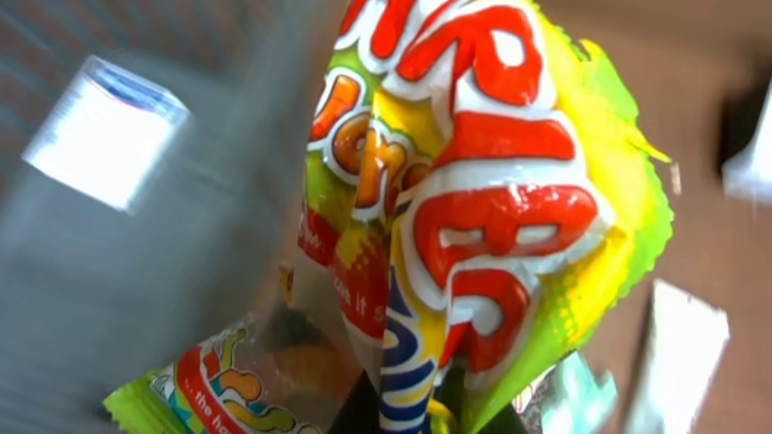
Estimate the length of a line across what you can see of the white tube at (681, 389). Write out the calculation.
Actual size ≈ 6.5 cm
Edges: (640, 381), (706, 395)
Apparent size = sqrt((706 - 640)^2 + (395 - 381)^2) = 67 px
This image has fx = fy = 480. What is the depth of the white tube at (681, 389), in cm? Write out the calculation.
Distance from the camera = focal length * actual size / apparent size = 480 * 6.5 / 67 = 46.6 cm
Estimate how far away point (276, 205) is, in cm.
43.5
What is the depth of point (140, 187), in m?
0.426
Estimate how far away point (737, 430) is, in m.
0.454
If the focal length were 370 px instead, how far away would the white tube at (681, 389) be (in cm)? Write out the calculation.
Distance from the camera = focal length * actual size / apparent size = 370 * 6.5 / 67 = 35.9 cm
